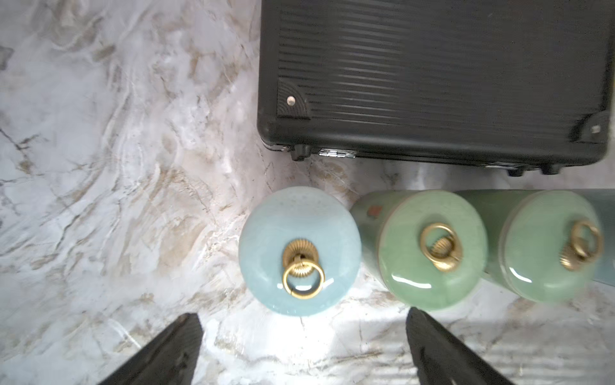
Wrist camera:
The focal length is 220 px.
How distant is pixel (173, 365) from pixel (229, 232) (millimetres)? Roughly is fine. Don't use digits.
one hundred fifty millimetres

pixel (76, 343) further than 400 millimetres from cam
(yes/no)
no

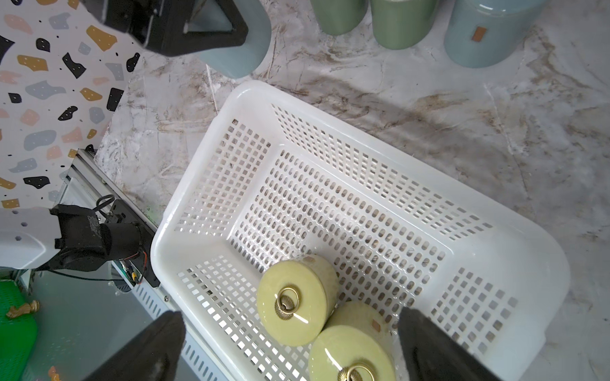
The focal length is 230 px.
How distant is pixel (424, 230) from pixel (425, 13) (millimetres)? Roughly is fine. Don't use digits.
two hundred forty-one millimetres

pixel (479, 177) further than 500 millimetres from cam
(yes/no)
no

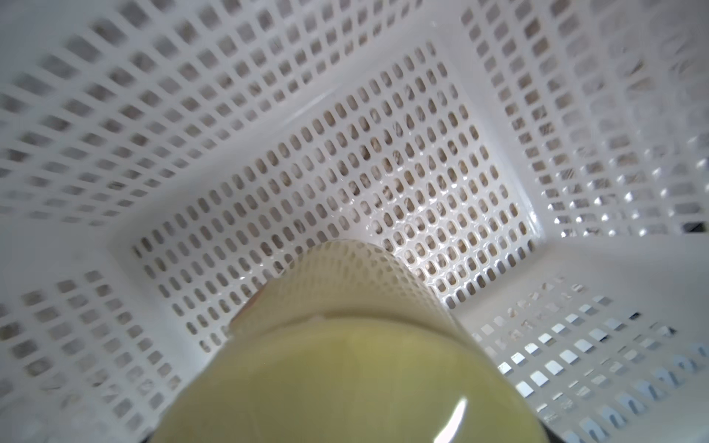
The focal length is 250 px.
How distant is pixel (570, 420) from pixel (609, 196) (millimetres)? Roughly is fine. Don't use digits.
one hundred twenty millimetres

pixel (261, 33) further than 200 millimetres from cam
(yes/no)
no

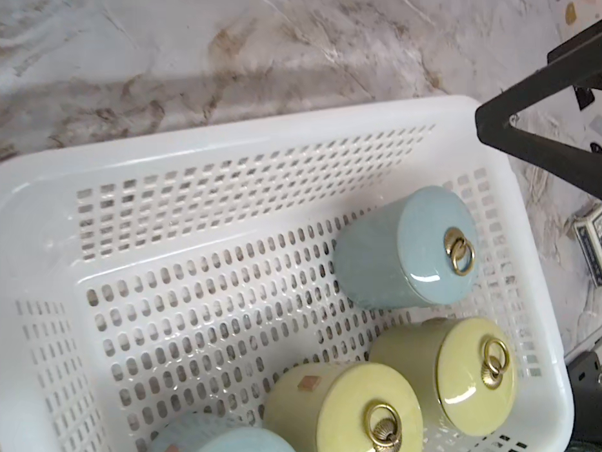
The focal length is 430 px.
How distant is pixel (288, 253) from pixel (574, 246) (millimetres)? Roughly is fine. Don't use digits.
four hundred twenty-one millimetres

pixel (574, 246) further than 260 millimetres from cam
(yes/no)
yes

